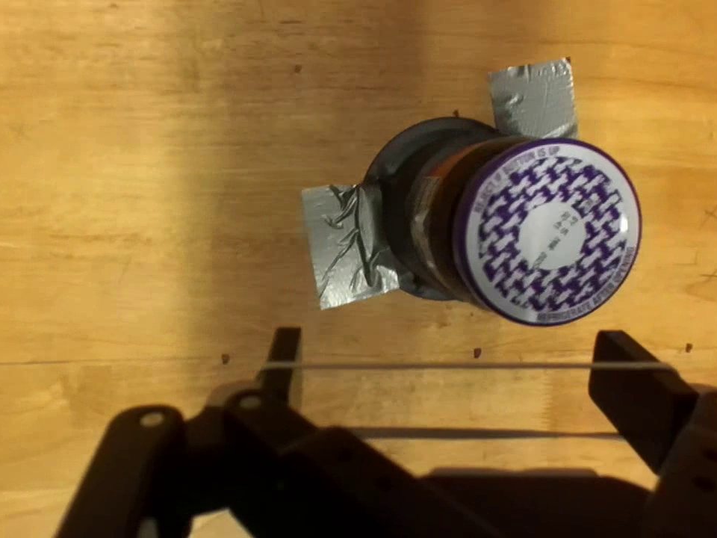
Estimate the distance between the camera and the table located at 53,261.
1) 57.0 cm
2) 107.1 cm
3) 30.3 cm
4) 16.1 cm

3)

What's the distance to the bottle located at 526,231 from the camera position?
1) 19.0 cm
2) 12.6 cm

1)

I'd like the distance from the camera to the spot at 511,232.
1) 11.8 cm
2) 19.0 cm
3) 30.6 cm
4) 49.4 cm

2)

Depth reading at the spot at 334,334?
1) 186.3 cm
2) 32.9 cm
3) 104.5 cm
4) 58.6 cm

2)

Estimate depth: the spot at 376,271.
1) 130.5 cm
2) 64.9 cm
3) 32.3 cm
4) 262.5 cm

3)

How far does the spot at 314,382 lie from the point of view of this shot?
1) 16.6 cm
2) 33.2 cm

2)

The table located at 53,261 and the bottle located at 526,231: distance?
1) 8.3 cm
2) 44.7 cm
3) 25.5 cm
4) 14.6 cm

3)

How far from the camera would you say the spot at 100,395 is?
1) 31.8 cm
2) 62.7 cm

1)

